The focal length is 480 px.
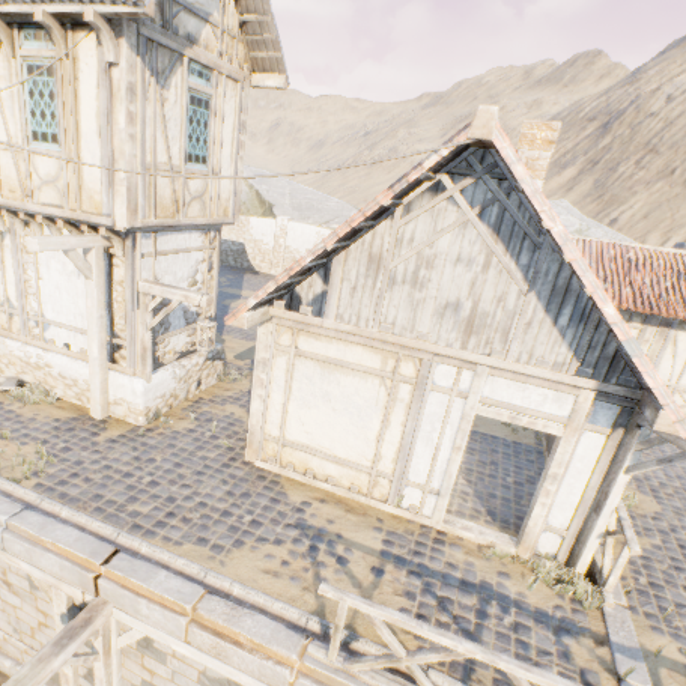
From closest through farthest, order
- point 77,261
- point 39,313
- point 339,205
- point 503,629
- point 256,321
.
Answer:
point 503,629 < point 256,321 < point 77,261 < point 39,313 < point 339,205

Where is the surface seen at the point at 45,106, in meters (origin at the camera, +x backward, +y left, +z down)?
(-8.01, 5.03, -3.96)

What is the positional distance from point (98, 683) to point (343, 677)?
3.78 metres

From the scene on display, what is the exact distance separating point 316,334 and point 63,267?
18.5 feet

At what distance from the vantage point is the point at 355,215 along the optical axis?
6456mm

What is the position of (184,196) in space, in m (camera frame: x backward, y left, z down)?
(-9.56, 3.18, -2.86)

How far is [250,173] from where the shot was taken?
35.9 m

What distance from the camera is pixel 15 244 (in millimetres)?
9658

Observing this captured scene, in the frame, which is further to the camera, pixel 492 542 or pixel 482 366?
pixel 492 542

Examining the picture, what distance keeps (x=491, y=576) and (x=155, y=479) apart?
5687 millimetres

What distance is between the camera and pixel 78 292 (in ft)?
31.2

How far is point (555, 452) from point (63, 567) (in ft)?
23.4

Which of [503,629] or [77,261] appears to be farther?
[77,261]

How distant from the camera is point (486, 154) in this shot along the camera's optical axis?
6667 millimetres

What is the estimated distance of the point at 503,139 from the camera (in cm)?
581

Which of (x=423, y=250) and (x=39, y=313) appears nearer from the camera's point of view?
(x=423, y=250)

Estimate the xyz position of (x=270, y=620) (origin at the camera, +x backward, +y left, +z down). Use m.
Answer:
(-5.52, 0.90, 3.41)

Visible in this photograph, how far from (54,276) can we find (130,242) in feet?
7.31

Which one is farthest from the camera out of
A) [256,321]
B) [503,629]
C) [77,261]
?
[77,261]

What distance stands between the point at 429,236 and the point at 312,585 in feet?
16.8

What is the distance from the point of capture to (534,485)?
1017 centimetres

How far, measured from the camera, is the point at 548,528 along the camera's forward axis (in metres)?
7.61

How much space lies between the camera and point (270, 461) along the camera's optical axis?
8.84 metres
